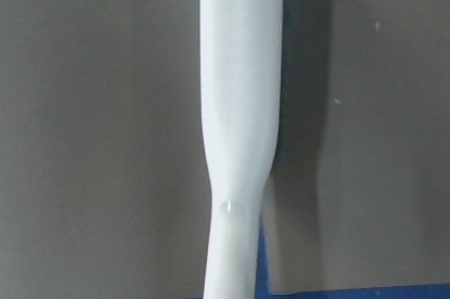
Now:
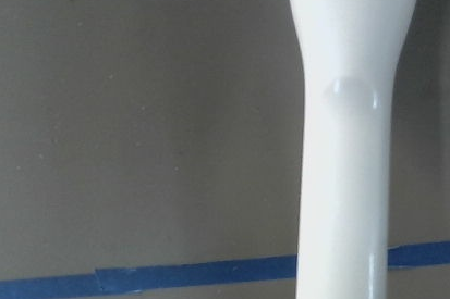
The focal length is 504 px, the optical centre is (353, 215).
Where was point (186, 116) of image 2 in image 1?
[162, 208]
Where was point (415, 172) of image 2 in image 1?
[303, 245]
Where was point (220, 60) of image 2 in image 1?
[183, 175]
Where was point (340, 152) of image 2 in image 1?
[228, 239]
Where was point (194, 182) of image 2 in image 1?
[165, 248]
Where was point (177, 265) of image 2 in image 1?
out of view
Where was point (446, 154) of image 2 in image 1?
[322, 235]
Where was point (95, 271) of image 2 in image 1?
out of view
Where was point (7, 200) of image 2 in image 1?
[50, 256]
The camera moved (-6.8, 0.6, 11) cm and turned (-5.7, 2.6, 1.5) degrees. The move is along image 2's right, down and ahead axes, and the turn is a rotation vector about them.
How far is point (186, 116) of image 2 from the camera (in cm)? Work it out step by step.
Match in image 1: (162, 208)
Lens distortion: small
With the camera's turn undone = (162, 208) rotated by (5.7, -2.6, -1.5) degrees = (133, 162)
Parallax in x = 133 - 186 = -53 px
Pixels from centre = 133 - 353 = -220 px
Depth = (focal length × move right - pixels from centre × move ahead) / parallax = (504 × (-6.8) - (-220) × 11) / (-53) = (-3427.2 - (-2420)) / (-53) = -1007.2 / (-53) = 19.0 cm
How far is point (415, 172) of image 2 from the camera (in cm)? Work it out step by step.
Match in image 1: (303, 245)
Lens distortion: small
With the camera's turn undone = (303, 245) rotated by (5.7, -2.6, -1.5) degrees = (280, 196)
Parallax in x = 280 - 415 = -135 px
Pixels from centre = 280 - 353 = -73 px
Depth = (focal length × move right - pixels from centre × move ahead) / parallax = (504 × (-6.8) - (-73) × 11) / (-135) = (-3427.2 - (-803)) / (-135) = -2624.2 / (-135) = 19.4 cm
